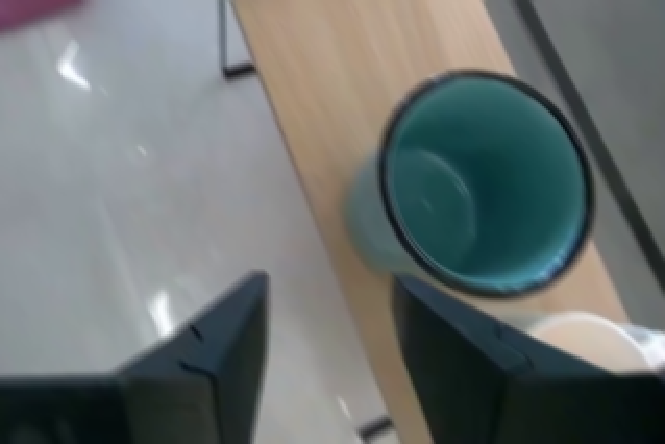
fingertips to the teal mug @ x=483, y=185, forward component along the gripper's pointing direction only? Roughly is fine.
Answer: around 16 centimeters
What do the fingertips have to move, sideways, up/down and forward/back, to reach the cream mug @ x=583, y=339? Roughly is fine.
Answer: 13 centimeters to the right, 7 centimeters down and 7 centimeters forward
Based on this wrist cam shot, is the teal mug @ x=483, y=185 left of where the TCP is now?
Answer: no
